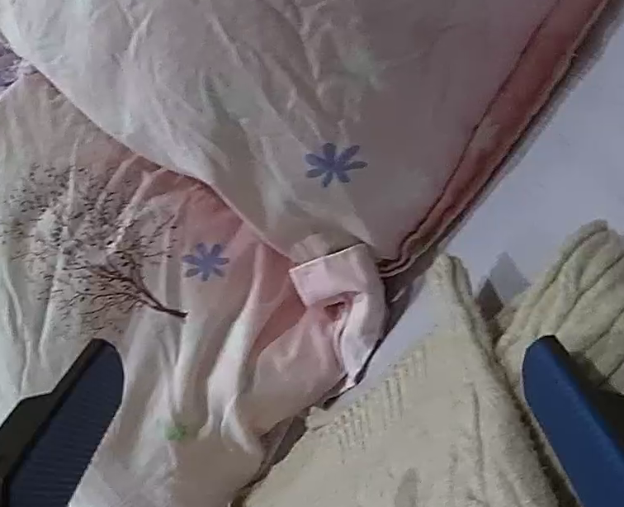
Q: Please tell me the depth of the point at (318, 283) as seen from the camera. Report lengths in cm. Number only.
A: 27.7
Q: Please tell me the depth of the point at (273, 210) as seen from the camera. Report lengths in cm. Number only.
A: 25.0
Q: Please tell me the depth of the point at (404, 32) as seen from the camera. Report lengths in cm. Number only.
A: 17.7
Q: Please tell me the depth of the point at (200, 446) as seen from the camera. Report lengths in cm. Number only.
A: 35.5
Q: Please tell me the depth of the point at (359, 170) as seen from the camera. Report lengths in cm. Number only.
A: 22.4
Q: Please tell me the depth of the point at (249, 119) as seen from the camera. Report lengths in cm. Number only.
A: 21.1
